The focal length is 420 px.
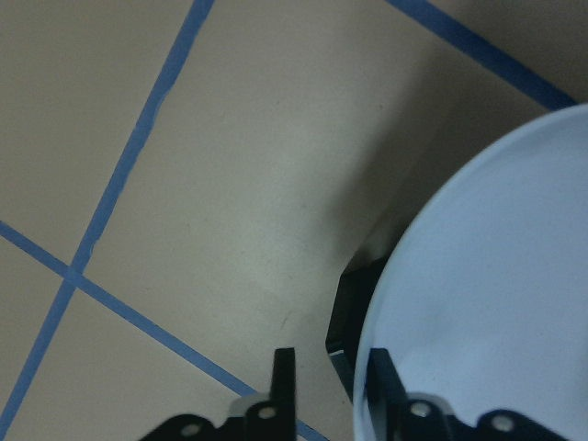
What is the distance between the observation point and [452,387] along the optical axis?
7.84 inches

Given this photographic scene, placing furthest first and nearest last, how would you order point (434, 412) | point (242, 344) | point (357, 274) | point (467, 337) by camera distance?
1. point (242, 344)
2. point (357, 274)
3. point (467, 337)
4. point (434, 412)

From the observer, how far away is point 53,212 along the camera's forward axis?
264 millimetres

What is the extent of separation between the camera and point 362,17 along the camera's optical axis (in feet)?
0.676

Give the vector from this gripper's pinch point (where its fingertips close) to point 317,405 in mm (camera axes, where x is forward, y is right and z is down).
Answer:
(103, 0, 57)

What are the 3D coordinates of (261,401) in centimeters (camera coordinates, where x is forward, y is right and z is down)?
(12.1, -1.0, 5.2)

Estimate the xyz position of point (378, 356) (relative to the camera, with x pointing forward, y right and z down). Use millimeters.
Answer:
(148, 28, 48)

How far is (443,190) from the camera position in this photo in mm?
171

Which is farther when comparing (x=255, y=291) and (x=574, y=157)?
(x=255, y=291)

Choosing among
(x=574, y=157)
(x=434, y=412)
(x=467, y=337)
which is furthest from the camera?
(x=467, y=337)

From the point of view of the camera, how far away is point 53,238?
0.881 feet

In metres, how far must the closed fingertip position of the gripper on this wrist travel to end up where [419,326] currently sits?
0.054

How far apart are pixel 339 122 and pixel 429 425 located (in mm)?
153

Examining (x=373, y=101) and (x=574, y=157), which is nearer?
(x=574, y=157)

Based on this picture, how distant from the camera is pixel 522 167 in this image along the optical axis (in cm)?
17.9

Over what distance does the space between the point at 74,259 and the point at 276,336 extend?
0.137m

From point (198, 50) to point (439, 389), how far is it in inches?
8.11

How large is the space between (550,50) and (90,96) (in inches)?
9.40

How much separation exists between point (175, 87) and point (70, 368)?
207mm

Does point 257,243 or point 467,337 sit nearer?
point 467,337

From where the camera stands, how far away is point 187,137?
236mm

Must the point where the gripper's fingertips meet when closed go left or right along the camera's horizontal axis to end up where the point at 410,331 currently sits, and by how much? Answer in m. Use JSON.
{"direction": "right", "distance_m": 0.038}

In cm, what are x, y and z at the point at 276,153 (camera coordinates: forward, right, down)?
(23.0, -1.2, -3.6)

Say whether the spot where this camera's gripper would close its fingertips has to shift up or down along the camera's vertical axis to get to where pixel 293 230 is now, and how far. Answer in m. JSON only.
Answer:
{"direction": "up", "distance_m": 0.053}

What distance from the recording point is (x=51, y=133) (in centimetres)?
25.1

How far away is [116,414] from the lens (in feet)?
0.968

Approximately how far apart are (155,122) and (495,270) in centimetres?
19.3
